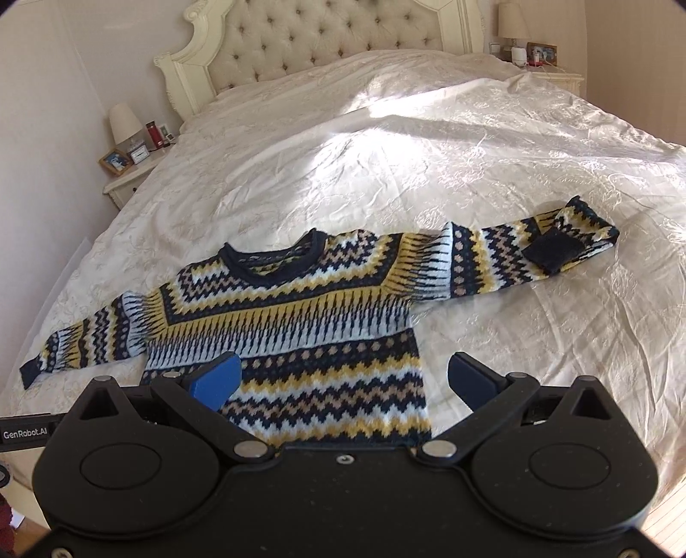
Relative to the camera, point [495, 143] sits at a depth of 63 cm.
The nearer to the camera, of point [590, 169] and point [571, 280], is point [571, 280].
Relative to the camera, point [319, 277] sits at a depth of 46 cm.
Of point [172, 47] and point [523, 165], the one with the larger depth is point [172, 47].
Point [590, 169] lies at a distance from point [571, 280] of about 25 cm.
The depth of point [112, 304] is 49 cm.
